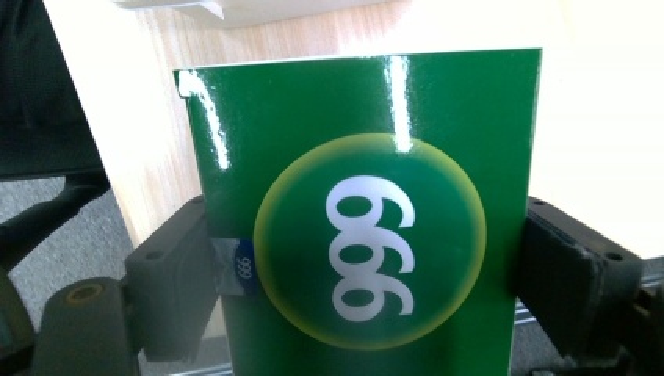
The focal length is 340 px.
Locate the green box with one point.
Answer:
(368, 235)

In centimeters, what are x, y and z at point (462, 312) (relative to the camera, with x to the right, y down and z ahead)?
(3.2, 3.0, 8.2)

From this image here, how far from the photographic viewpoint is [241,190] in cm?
7.6

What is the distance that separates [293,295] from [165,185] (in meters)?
0.214

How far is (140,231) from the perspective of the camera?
26.7cm

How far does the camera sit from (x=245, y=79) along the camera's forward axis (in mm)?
69

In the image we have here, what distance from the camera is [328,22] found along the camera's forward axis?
0.230 metres

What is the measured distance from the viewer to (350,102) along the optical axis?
0.227ft

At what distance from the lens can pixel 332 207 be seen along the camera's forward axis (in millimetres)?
75

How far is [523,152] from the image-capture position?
73 mm

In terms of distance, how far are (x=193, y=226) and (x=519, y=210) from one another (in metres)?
0.073

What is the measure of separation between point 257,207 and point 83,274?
1.197 metres

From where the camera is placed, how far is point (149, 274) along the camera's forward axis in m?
0.064

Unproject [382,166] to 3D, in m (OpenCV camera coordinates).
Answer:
(0.011, -0.004, 0.072)

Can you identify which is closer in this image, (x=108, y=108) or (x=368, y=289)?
(x=368, y=289)

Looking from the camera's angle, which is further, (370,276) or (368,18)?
(368,18)

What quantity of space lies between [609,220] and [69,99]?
0.483 metres
